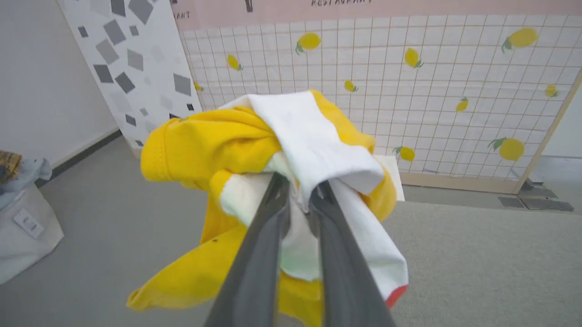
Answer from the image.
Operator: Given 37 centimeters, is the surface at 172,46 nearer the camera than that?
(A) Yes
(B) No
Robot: B
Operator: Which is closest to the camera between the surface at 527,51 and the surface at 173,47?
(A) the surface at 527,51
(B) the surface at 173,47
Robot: A
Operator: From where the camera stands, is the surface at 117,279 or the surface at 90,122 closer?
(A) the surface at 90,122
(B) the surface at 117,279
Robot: B
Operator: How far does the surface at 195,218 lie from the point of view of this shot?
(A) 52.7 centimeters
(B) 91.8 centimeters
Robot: B
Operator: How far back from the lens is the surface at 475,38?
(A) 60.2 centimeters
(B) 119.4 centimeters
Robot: A
